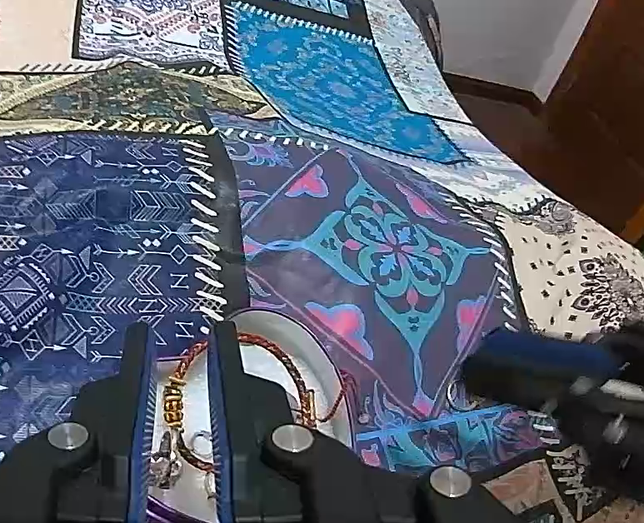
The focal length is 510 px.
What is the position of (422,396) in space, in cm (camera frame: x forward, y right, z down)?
(26.8, 5.7, 7.2)

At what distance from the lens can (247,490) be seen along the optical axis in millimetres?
75

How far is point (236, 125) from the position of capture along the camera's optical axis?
0.33 metres

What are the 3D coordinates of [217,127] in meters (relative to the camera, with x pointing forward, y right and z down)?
(0.311, -0.064, -0.084)

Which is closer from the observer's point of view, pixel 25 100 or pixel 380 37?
pixel 25 100

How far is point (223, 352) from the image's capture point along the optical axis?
108mm

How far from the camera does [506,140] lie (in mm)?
1925

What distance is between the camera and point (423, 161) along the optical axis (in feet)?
1.64

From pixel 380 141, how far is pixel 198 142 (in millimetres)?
259

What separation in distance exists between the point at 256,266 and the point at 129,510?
19.2 cm

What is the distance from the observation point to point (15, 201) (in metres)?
0.21

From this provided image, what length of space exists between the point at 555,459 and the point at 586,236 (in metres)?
0.20

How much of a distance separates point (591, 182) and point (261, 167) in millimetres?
1969

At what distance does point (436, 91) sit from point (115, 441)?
691mm

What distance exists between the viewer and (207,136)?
29.6cm

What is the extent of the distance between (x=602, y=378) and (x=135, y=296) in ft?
0.65

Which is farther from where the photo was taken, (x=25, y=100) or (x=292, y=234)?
(x=25, y=100)

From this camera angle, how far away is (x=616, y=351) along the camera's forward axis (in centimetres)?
18.1

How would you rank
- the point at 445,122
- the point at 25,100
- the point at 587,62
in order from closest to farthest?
1. the point at 25,100
2. the point at 445,122
3. the point at 587,62

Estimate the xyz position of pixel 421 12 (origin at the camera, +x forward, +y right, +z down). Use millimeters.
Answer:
(1487, 354, -769)

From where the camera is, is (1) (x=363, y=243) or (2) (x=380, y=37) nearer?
(1) (x=363, y=243)

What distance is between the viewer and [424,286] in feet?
0.96

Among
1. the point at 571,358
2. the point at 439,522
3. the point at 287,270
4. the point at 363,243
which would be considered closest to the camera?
the point at 439,522
